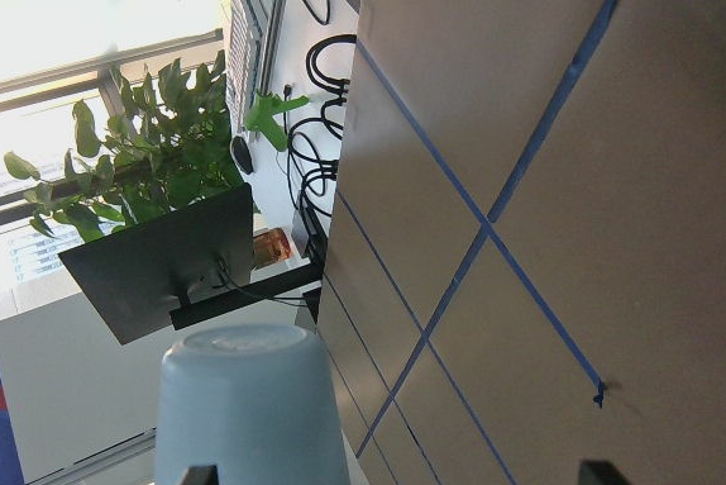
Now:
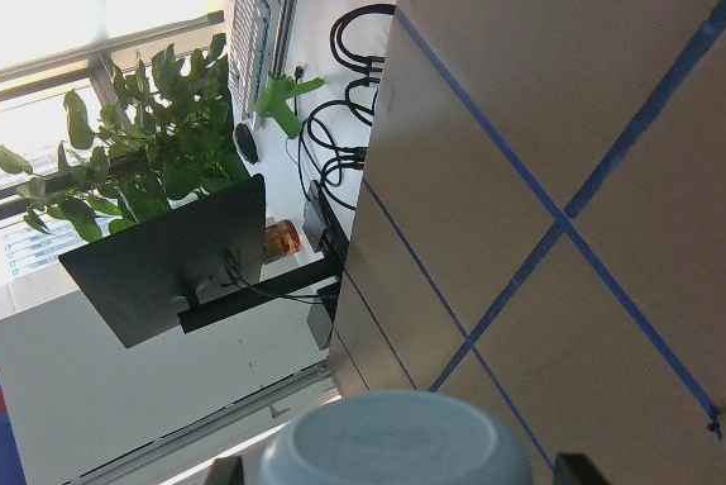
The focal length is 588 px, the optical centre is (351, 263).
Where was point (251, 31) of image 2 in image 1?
[244, 51]
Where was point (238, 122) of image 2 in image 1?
[235, 134]
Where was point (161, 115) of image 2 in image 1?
[166, 126]
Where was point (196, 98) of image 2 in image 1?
[201, 110]
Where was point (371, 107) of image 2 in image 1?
[343, 124]
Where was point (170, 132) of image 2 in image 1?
[174, 142]
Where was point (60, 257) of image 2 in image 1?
[60, 256]
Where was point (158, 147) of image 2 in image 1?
[162, 157]
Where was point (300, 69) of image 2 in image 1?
[288, 87]
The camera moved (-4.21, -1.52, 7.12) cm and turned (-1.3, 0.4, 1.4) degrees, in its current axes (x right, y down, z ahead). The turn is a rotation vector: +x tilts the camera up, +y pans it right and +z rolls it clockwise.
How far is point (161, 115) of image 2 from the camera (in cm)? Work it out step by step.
In image 1: (166, 126)
Lens distortion: small
Corrected for the turn = (166, 126) rotated by (1.3, -0.4, -1.4) degrees = (157, 116)
Parallax in x = 157 - 161 = -4 px, too small to triangulate
Depth by eye ≈ 283.7 cm
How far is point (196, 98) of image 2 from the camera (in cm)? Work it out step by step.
In image 1: (201, 110)
Lens distortion: small
Corrected for the turn = (201, 110) rotated by (1.3, -0.4, -1.4) degrees = (192, 99)
Parallax in x = 192 - 196 = -4 px, too small to triangulate
Depth by eye ≈ 281.4 cm
